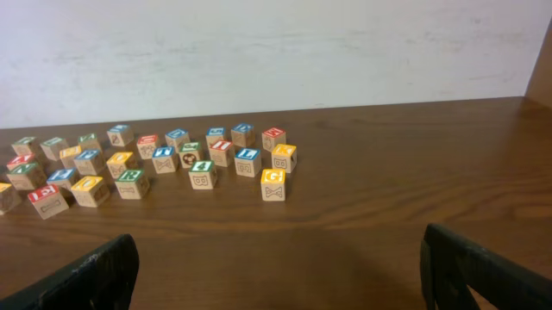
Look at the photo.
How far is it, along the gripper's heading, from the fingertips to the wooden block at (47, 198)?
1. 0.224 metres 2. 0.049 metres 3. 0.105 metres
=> 1. 0.224 metres
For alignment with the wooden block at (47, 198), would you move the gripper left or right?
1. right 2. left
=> 2. left
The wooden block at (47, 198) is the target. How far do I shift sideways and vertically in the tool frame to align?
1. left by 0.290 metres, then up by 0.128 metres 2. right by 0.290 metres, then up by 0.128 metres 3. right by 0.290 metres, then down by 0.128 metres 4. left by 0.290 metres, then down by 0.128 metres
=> 4. left by 0.290 metres, then down by 0.128 metres
